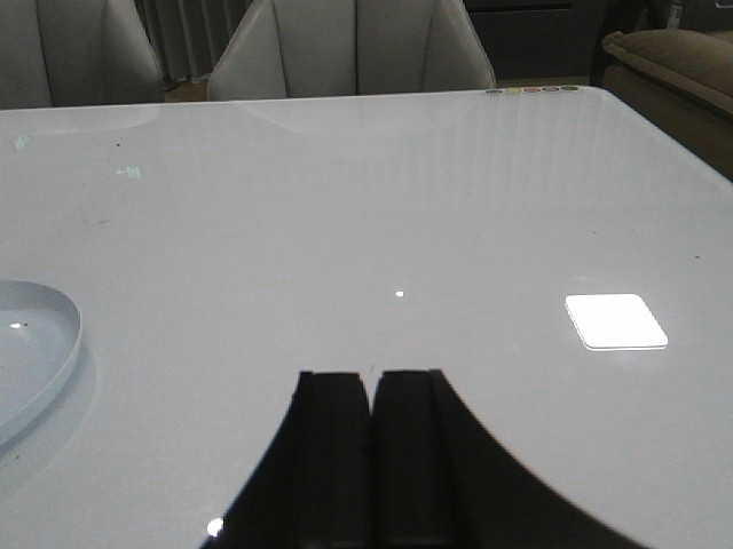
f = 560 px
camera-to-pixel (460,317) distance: 15.6 in.
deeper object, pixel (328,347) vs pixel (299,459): Pixel (328,347).
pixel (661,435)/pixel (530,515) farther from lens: Pixel (661,435).
